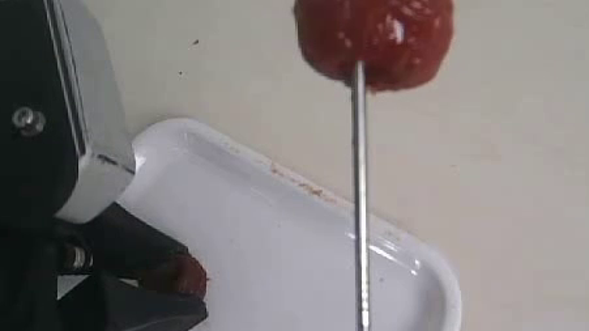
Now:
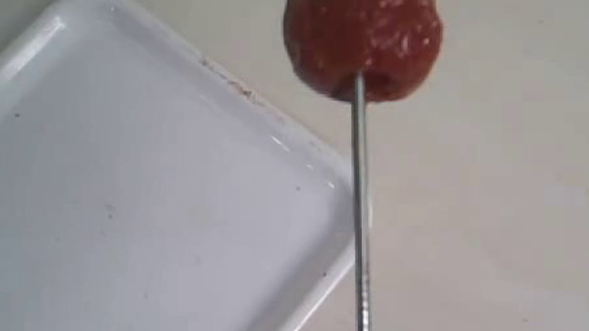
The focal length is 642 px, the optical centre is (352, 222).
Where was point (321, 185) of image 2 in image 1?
[404, 272]
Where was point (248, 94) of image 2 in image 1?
[319, 193]
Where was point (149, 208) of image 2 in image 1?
[240, 322]
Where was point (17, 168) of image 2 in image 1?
hidden
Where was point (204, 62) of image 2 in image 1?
[274, 170]
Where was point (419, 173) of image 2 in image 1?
[505, 245]
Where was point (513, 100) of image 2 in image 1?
out of view
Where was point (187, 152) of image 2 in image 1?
[269, 260]
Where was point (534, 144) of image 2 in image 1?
out of view
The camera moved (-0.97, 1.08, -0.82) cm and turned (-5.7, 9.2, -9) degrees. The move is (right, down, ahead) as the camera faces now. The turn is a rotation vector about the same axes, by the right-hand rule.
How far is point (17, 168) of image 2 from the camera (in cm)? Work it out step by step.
Match in image 1: hidden, so can't triangulate
Estimated depth ≈ 29.9 cm
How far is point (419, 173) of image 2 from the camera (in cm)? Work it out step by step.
Match in image 1: (505, 245)
Lens distortion: small
Without the rotation = (505, 245) rotated by (5.7, -9.2, 9) degrees = (399, 197)
Shift in y = 197 − 173 = 24 px
Pixels from centre = 197 − 222 = -25 px
Depth = (focal length × move down − pixels from centre × move ahead) / shift = (642 × 1.08 − (-25) × (-0.82)) / 24 = (693.36 − 20.5) / 24 = 672.86 / 24 = 28.0 cm
